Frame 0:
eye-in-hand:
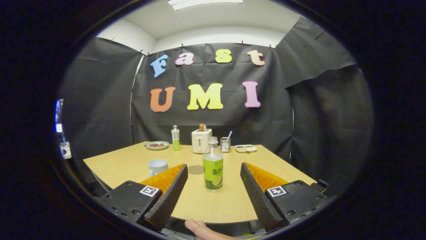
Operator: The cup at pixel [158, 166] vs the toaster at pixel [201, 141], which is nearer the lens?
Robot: The cup
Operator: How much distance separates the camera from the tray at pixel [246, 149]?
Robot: 720 mm
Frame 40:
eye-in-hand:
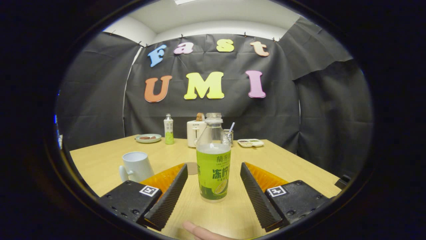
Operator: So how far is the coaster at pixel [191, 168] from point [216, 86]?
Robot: 745 mm
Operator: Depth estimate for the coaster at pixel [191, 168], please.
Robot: 339 mm
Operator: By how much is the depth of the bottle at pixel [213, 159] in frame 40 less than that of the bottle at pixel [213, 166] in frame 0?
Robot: 119 mm
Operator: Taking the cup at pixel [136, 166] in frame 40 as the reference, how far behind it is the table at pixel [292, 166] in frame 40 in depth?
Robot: 98 mm
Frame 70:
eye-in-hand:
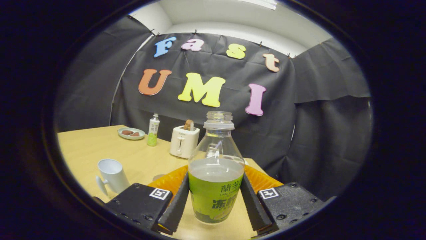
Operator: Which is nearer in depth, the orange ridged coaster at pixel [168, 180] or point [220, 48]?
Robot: The orange ridged coaster at pixel [168, 180]
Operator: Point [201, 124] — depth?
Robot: 804 mm
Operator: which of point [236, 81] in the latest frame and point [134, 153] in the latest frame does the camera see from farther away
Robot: Point [236, 81] in the latest frame
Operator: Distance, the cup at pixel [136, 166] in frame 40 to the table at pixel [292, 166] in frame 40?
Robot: 481 mm
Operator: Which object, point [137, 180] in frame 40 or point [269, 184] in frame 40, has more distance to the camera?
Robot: Point [137, 180] in frame 40
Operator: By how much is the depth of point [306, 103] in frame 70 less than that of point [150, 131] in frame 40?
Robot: 228 mm
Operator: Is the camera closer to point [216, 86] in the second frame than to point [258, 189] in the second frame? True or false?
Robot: False
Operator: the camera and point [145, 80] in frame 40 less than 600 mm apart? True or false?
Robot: False
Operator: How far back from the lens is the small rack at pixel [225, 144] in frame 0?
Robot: 735 mm
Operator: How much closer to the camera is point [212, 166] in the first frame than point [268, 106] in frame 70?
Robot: 532 mm
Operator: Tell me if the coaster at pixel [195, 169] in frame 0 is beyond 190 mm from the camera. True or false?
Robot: True
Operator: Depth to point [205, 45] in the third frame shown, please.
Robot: 790 mm
